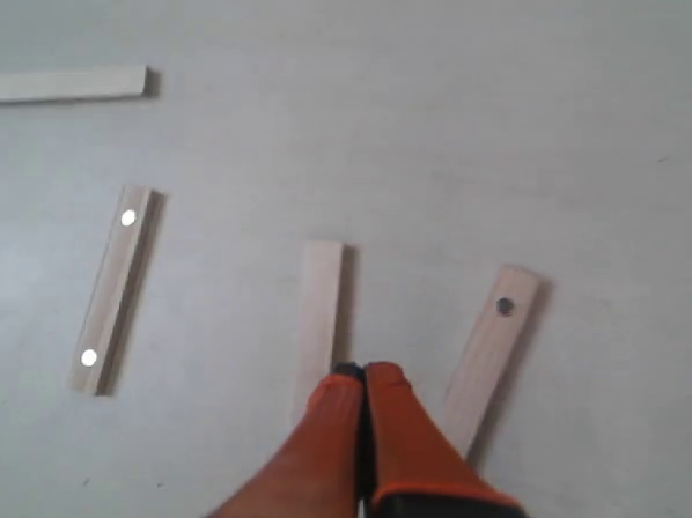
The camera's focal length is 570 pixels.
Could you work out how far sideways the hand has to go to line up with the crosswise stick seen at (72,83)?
left 6.6 inches
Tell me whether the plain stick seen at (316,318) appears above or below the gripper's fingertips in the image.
above
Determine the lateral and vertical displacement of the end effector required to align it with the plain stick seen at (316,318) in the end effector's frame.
left 0.9 inches, down 2.1 inches
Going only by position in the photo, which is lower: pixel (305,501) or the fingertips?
pixel (305,501)
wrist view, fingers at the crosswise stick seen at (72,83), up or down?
up
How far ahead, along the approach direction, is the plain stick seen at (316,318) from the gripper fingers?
approximately 5.7 inches
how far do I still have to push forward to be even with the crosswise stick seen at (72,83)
approximately 9.7 inches
